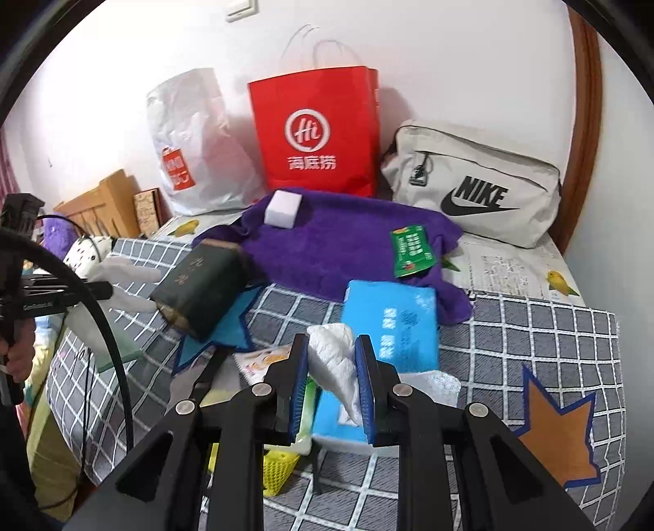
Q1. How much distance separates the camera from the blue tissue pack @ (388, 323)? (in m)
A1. 0.206 meters.

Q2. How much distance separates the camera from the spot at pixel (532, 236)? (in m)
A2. 0.346 meters.

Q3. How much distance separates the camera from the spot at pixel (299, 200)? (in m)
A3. 0.453 meters.

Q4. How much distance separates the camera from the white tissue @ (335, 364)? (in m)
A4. 0.108 meters.

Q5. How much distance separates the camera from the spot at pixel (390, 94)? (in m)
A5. 0.419 meters.

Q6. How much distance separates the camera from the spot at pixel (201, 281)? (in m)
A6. 0.263 meters.

